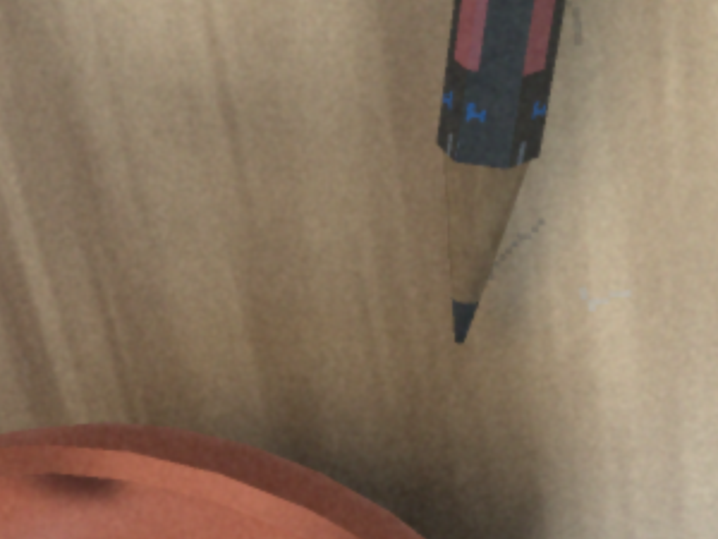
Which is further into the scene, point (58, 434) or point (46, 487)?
point (46, 487)

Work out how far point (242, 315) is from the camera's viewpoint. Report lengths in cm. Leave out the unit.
13.5

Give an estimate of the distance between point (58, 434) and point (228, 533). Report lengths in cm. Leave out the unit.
3.5

